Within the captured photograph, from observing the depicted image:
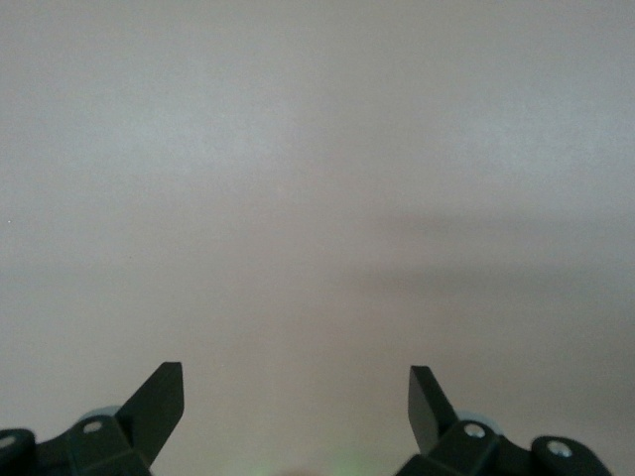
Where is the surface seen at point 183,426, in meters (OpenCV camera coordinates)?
(-0.242, 0.325, 0.671)

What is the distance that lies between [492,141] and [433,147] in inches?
3.61

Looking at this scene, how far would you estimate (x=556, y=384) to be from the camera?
64.8 cm

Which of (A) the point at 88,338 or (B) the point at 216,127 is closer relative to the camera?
(B) the point at 216,127

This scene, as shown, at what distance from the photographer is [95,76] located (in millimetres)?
578

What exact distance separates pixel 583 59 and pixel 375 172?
1.145 feet

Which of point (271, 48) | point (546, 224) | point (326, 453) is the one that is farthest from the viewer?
point (326, 453)

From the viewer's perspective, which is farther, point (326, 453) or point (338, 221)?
point (326, 453)

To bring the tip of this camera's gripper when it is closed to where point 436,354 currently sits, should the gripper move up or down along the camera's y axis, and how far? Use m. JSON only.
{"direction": "down", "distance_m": 0.126}

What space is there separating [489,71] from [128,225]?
0.607 m

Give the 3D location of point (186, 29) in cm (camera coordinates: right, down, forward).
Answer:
(-20.0, -31.6, 56.6)

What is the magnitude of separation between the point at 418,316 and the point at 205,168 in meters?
0.417

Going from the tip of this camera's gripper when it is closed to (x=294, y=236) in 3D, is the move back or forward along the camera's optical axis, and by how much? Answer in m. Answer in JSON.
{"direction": "forward", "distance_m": 0.450}

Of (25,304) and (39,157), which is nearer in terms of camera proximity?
(39,157)

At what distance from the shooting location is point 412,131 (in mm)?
586

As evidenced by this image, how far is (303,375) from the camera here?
2.141 ft

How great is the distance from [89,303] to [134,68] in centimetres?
38.4

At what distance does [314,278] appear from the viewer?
625 mm

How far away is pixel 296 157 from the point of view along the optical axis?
59.4 centimetres

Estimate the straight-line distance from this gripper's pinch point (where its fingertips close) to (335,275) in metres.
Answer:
0.461

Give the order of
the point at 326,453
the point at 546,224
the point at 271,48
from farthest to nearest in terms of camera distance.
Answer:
the point at 326,453 → the point at 546,224 → the point at 271,48

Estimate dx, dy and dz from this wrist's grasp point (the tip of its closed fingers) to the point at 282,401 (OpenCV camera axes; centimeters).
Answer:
(-5.6, 21.2, 49.6)

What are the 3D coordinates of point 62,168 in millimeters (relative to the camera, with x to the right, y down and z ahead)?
(-407, -117, 600)

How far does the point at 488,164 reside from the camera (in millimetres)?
593

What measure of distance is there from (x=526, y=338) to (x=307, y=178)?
44.9cm

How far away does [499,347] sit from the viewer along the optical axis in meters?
0.640

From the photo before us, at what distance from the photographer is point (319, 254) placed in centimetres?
61.8
